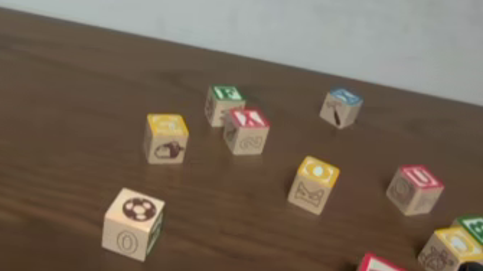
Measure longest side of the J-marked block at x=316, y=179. approx. 4.1 cm
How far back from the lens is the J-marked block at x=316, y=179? approx. 36.9 cm
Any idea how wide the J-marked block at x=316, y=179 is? approx. 2.8 cm
